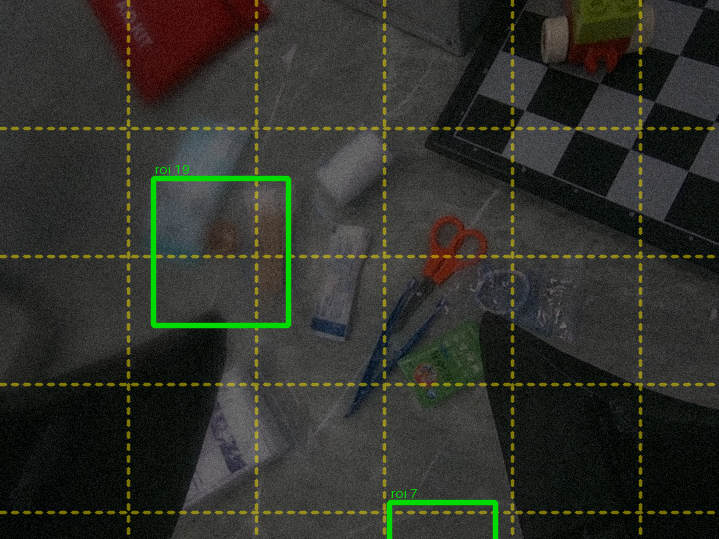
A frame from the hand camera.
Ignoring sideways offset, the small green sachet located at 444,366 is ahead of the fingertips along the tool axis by 5 centimetres.
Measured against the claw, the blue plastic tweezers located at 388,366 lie right.
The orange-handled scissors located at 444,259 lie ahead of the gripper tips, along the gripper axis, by 12 centimetres.
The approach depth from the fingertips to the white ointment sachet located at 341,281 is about 12 centimetres.
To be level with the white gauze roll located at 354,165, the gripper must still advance 17 centimetres.
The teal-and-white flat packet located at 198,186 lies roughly 27 centimetres from the fingertips.
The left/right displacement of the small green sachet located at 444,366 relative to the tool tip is 5 centimetres right.
